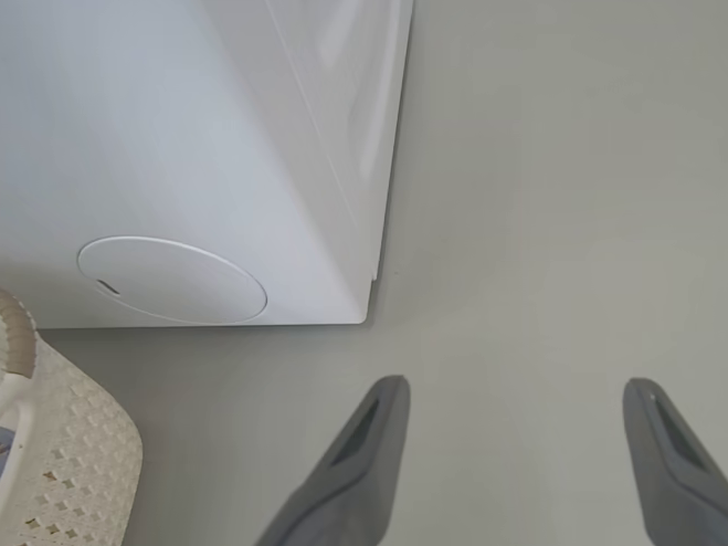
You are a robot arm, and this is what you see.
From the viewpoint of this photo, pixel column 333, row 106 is 14.7 inches away.
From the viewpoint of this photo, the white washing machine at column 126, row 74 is 10.2 inches away.
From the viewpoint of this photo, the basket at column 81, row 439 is 14.1 inches away.
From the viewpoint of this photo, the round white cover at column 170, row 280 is 15.5 inches away.
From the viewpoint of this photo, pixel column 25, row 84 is 10.7 inches away.
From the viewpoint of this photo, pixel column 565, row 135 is 21.0 inches away.
